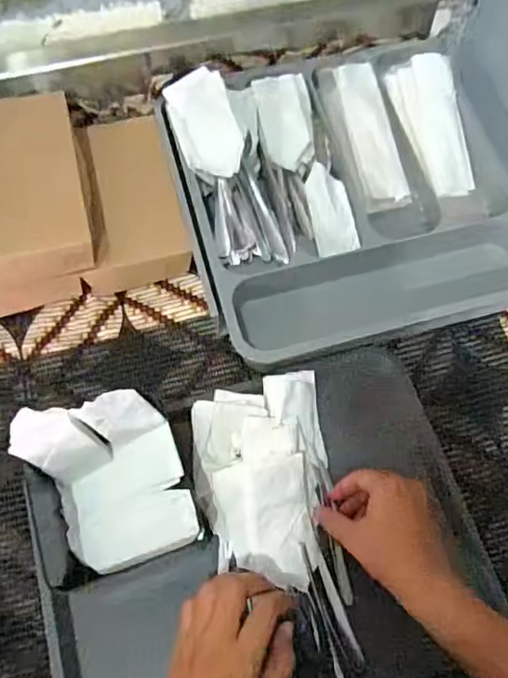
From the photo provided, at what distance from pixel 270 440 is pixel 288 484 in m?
0.039

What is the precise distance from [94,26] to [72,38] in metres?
0.026

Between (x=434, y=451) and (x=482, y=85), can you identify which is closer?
(x=434, y=451)

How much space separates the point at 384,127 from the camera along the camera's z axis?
0.618 m

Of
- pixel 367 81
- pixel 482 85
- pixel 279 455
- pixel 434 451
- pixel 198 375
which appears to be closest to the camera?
pixel 279 455

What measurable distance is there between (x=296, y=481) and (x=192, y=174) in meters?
0.325

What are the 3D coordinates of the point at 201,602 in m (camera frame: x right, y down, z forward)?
(-0.034, 0.179, 0.377)

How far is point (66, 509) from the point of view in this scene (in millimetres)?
493

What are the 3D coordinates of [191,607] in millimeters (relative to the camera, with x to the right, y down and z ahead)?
(-41, 184, 379)

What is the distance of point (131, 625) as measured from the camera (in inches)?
17.95

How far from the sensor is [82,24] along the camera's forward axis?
58.8cm

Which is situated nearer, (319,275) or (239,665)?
(239,665)

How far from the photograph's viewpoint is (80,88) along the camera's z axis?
665mm

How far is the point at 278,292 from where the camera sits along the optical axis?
1.897 feet

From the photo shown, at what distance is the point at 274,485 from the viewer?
17.68 inches

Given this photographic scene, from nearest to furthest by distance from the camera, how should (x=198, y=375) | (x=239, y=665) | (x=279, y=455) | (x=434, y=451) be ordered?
1. (x=239, y=665)
2. (x=279, y=455)
3. (x=434, y=451)
4. (x=198, y=375)

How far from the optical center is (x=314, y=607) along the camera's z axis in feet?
1.473

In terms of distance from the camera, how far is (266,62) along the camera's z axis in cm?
64.4

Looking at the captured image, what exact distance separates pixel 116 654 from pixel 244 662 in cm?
14.3

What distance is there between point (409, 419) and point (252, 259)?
0.750 feet

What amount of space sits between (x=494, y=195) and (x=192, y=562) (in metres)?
0.482

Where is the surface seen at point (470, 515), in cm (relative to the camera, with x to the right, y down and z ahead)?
(19.2, 15.7, 48.1)
